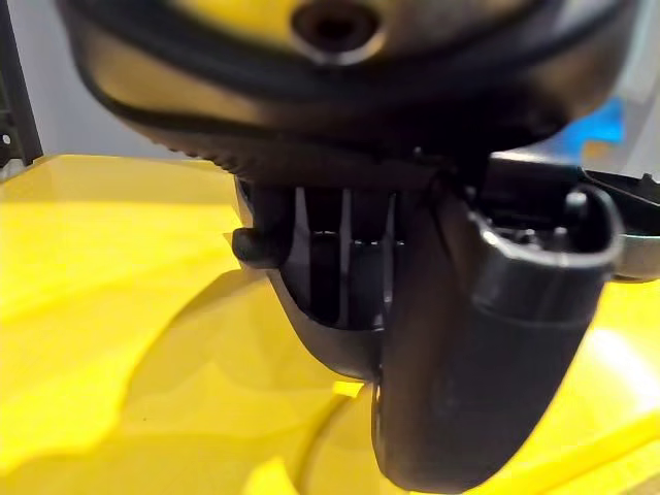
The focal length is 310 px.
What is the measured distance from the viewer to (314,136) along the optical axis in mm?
50

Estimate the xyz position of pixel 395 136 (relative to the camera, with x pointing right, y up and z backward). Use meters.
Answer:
(0.008, 0.020, -0.048)

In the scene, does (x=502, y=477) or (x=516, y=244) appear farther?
(x=502, y=477)

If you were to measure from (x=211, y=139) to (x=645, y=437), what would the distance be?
0.660ft

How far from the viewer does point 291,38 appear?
4.0 centimetres

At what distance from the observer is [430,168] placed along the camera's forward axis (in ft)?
0.179

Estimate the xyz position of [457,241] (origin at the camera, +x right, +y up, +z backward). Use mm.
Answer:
(17, 4, -47)

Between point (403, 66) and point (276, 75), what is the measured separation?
1.7 cm

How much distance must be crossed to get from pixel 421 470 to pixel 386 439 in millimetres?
10

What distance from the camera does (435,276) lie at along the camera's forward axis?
0.172 feet

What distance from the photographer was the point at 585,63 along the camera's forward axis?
0.041m

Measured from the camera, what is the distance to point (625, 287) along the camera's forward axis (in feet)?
0.782

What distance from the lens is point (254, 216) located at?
94mm

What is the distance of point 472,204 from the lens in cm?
4.7

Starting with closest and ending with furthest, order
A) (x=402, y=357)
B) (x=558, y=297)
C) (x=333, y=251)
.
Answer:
(x=558, y=297) < (x=402, y=357) < (x=333, y=251)

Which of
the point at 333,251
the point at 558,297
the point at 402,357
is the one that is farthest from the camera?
the point at 333,251

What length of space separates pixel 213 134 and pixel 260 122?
0.035 ft

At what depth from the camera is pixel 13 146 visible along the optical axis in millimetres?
358

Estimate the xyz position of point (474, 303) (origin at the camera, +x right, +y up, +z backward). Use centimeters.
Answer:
(1.9, -0.5, -4.4)

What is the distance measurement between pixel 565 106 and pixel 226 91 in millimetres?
51

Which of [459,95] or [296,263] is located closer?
[459,95]

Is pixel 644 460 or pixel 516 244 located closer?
pixel 516 244

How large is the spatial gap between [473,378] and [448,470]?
0.085 feet
